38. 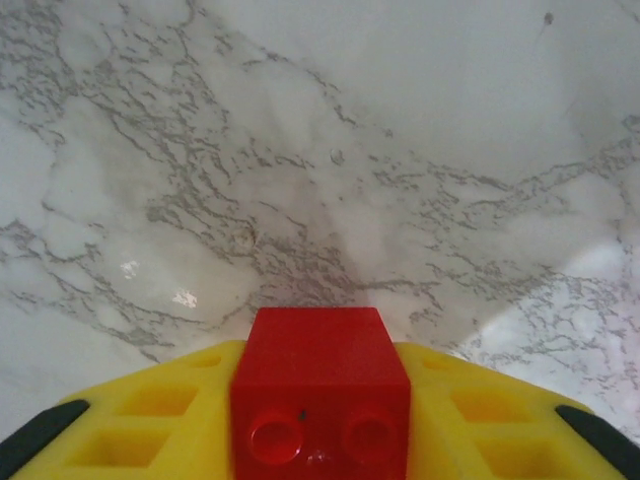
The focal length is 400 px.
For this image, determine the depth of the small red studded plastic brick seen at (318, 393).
6.8 centimeters

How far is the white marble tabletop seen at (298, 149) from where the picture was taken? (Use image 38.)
9.9 centimeters

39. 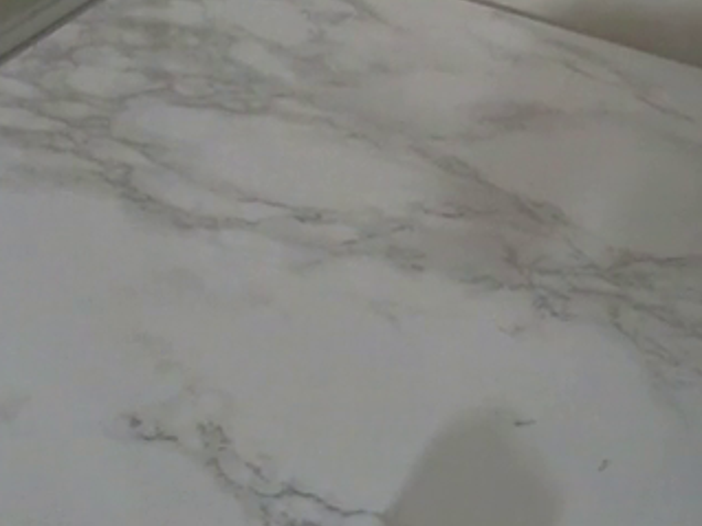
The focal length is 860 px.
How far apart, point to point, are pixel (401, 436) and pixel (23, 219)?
14.5 centimeters

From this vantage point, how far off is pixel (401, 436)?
24.6 centimeters

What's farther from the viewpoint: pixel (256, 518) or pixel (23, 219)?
pixel (23, 219)

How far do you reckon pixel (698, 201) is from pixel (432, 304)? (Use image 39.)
14.2 centimeters

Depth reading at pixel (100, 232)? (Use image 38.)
10.0 centimeters

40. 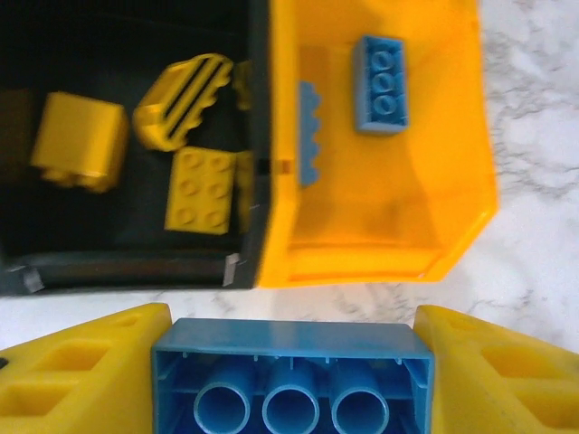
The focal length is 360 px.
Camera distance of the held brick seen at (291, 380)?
7.4 centimeters

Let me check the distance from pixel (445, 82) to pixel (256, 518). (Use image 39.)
24.2 centimeters

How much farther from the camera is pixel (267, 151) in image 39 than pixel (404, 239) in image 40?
9.7 centimeters

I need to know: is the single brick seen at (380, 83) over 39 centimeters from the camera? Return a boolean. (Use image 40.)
false

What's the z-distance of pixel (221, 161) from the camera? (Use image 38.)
9.8 centimeters

